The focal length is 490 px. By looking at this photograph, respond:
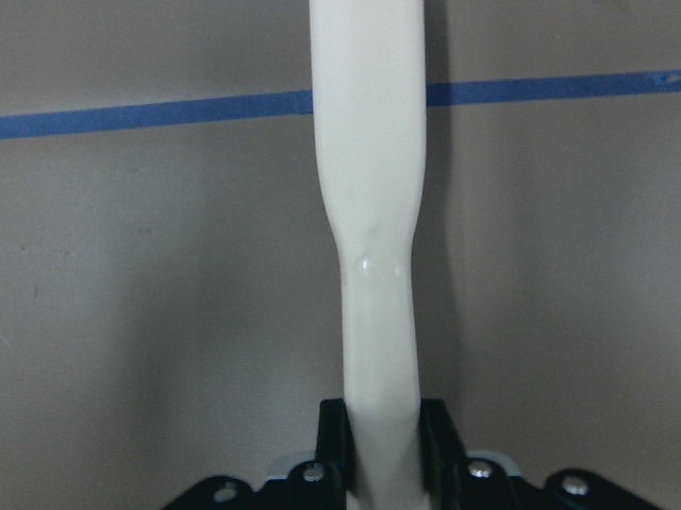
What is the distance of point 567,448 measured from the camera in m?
0.234

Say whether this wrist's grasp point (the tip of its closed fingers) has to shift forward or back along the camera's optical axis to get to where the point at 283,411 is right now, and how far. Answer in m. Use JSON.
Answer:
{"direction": "forward", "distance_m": 0.070}

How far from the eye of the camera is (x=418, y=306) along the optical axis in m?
0.228

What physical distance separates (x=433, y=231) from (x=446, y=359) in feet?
0.198

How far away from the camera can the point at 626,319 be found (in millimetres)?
231

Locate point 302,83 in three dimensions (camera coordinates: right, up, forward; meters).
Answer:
(-0.018, 0.078, 0.221)

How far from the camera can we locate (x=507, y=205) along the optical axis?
0.227 meters

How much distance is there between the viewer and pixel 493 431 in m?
0.233

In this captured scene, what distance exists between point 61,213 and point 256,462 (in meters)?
0.145

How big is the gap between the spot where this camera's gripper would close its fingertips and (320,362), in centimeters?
7.3

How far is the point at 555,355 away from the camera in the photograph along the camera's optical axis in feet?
0.760

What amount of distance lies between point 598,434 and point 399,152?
17.1cm

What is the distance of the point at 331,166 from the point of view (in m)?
0.172

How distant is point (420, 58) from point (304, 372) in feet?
0.468

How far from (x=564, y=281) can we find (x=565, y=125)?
7.1 centimetres

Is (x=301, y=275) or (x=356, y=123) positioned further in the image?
(x=301, y=275)

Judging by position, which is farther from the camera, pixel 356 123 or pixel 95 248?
pixel 95 248

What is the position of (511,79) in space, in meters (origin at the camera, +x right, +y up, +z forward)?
(0.076, 0.081, 0.223)

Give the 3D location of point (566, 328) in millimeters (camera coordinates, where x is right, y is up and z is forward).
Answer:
(104, -34, 231)

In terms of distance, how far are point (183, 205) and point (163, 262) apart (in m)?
0.028

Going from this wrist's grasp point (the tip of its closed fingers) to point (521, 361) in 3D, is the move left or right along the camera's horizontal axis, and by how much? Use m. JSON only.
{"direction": "right", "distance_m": 0.071}

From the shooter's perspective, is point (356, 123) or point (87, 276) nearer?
point (356, 123)

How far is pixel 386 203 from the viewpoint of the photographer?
16.9cm

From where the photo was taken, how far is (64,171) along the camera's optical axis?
221 millimetres

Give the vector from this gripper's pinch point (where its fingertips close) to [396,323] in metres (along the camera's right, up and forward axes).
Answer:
(0.005, 0.036, -0.001)
